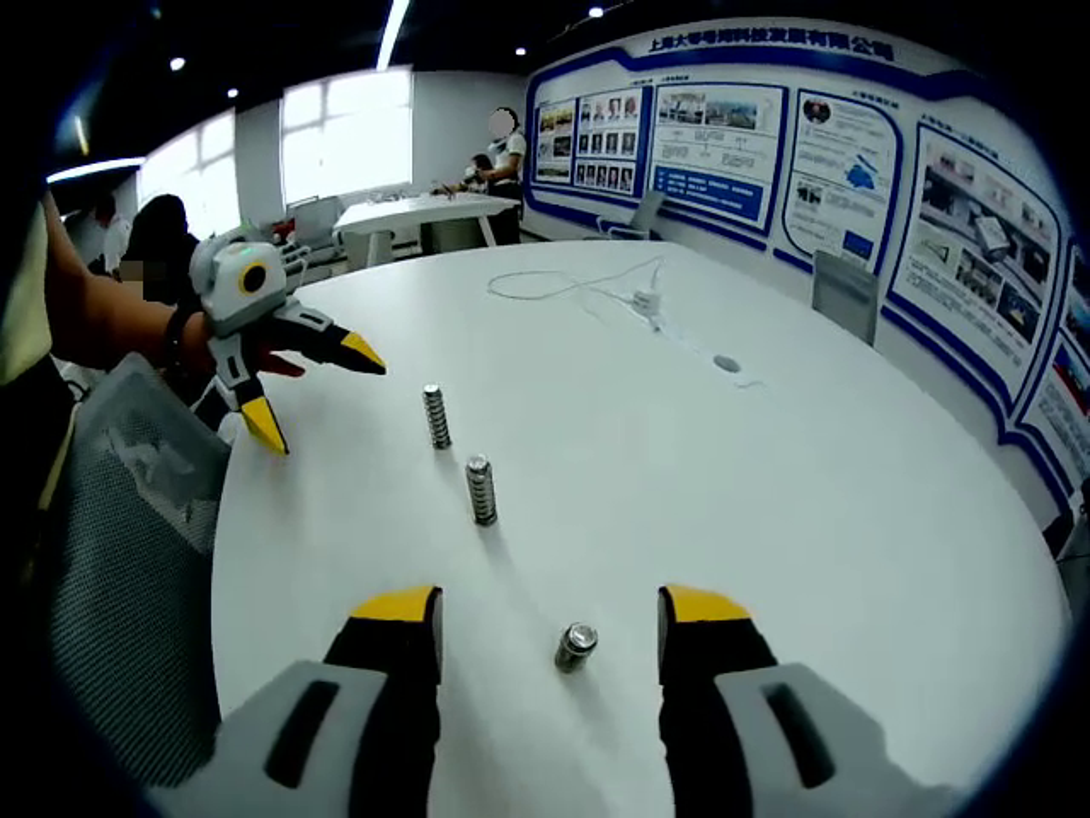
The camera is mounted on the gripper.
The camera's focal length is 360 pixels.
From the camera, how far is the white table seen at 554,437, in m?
approx. 0.313 meters
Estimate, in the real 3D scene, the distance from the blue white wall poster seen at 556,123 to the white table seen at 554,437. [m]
approx. 4.460 meters
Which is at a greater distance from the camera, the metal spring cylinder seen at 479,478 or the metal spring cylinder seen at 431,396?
the metal spring cylinder seen at 431,396
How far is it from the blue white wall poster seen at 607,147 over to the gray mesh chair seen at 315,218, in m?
approx. 2.754 meters
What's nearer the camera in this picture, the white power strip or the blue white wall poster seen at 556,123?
the white power strip
